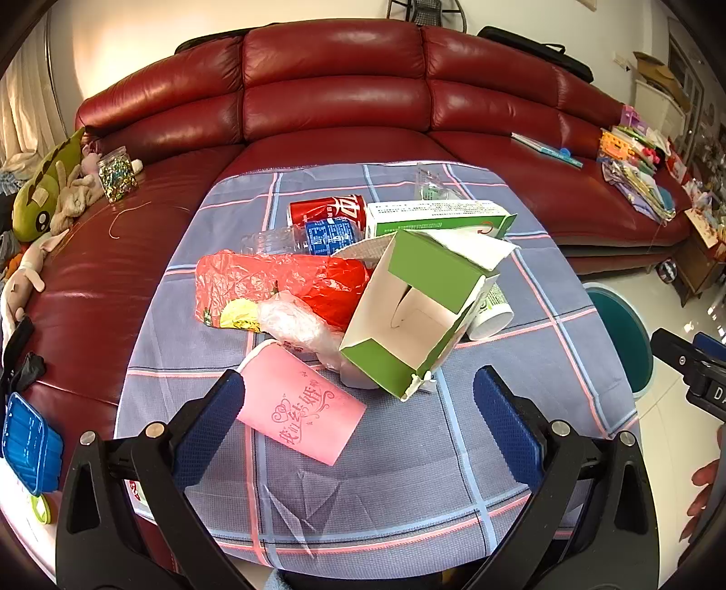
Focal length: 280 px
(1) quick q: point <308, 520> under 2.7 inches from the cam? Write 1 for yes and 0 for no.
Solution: 0
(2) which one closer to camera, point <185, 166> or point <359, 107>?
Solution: Point <185, 166> sits closer.
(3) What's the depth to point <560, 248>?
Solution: Maybe 27.7 inches.
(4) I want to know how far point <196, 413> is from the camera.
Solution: 2.9 inches or so.
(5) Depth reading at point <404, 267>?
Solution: About 6.3 inches.
